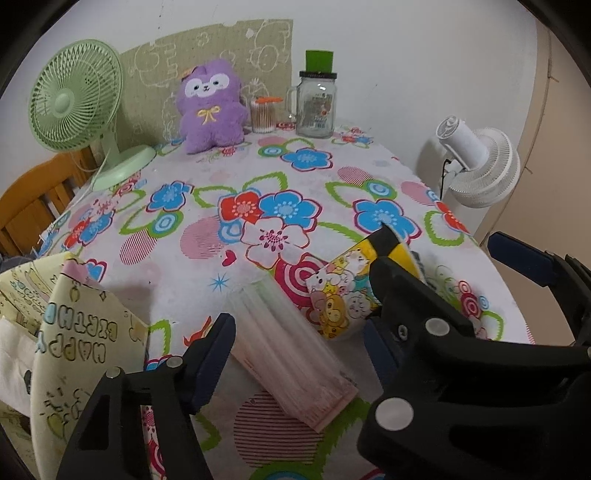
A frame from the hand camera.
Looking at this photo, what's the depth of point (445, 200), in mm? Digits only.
823
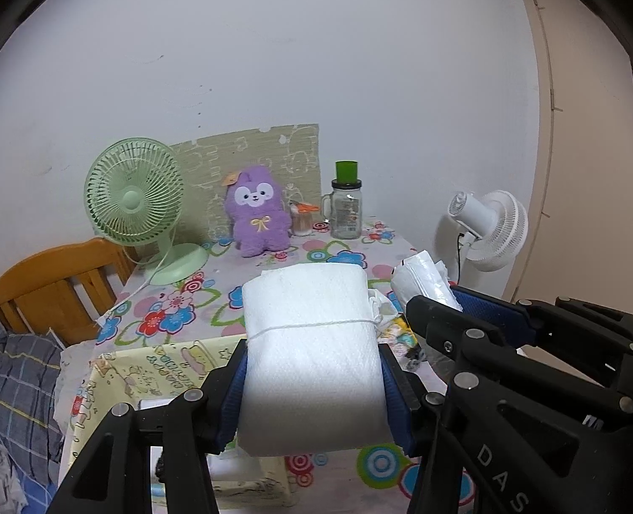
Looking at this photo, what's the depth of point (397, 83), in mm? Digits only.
619
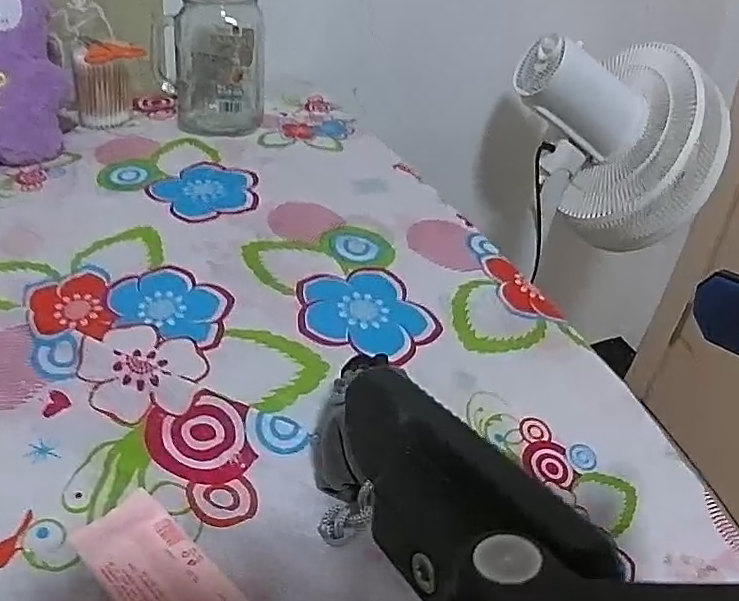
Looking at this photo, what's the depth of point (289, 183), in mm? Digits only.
469
